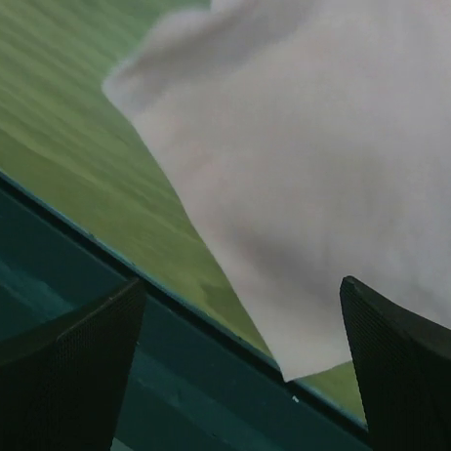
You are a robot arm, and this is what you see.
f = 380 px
**Question:** How deep is the cloth located at <375, 141> relative to the fingertips, in the gripper's pointing direction? Report lengths in inches. Just the number.
**Answer:** 2.3

**Question:** Exercise: find the lateral displacement from the fingertips to the cloth located at <375, 141>. Report lengths in inches. Just the number. Use signs: + is right.
**Answer:** +2.3

